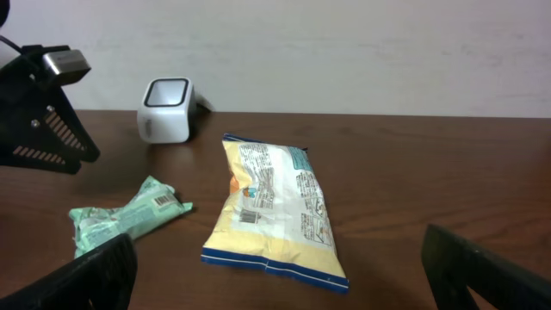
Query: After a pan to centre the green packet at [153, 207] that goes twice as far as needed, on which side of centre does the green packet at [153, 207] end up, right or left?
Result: right
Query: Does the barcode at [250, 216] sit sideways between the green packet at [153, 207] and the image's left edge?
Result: no
